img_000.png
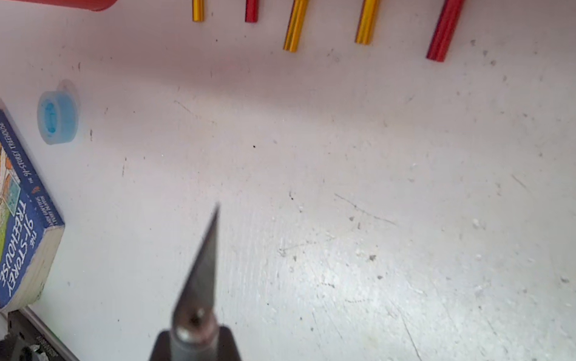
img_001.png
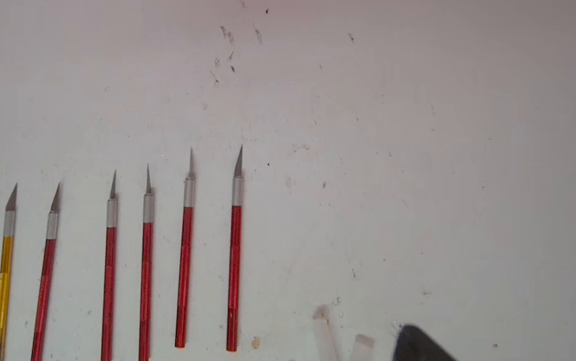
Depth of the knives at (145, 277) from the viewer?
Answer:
Its depth is about 316 millimetres.
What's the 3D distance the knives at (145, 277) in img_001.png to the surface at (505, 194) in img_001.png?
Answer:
Approximately 266 millimetres.
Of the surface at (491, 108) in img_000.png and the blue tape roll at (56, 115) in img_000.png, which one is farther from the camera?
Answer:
The blue tape roll at (56, 115) in img_000.png, by depth.
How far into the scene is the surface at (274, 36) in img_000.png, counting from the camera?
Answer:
Somewhere near 244 millimetres.
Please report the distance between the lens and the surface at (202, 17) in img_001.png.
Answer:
342 millimetres.
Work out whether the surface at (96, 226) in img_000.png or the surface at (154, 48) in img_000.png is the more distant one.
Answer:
The more distant is the surface at (96, 226) in img_000.png.
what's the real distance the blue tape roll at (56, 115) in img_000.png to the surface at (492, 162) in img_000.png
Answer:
Somewhere around 361 millimetres.
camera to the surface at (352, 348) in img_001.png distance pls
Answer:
The camera is 316 millimetres from the surface at (352, 348) in img_001.png.
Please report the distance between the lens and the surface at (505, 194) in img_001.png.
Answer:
About 325 millimetres.
